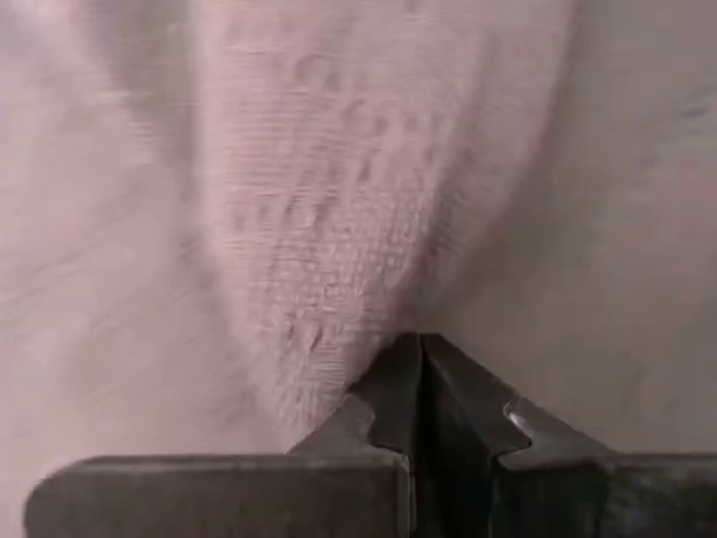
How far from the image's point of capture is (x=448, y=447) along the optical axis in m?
0.077

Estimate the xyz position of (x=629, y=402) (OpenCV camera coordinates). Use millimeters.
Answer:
(66, 33, 115)

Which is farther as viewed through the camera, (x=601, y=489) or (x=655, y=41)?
(x=655, y=41)

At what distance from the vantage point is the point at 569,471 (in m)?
0.040

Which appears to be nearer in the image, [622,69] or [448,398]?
[448,398]

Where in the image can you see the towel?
(338, 374)

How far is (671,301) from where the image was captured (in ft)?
0.381

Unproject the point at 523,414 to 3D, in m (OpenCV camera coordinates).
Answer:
(0.023, 0.021, 0.068)

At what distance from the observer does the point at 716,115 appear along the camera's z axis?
4.67 inches

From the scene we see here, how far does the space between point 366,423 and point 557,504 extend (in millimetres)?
29

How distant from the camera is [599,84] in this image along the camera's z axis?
0.122 metres

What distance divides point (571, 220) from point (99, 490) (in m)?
0.120

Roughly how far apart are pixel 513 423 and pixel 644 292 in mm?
75

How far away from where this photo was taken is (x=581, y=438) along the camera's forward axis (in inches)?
2.40

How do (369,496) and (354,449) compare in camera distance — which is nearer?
(369,496)

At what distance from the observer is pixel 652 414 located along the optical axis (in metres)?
0.114

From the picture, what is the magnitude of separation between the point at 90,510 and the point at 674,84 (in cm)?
14.7

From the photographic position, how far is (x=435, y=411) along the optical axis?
0.084 metres
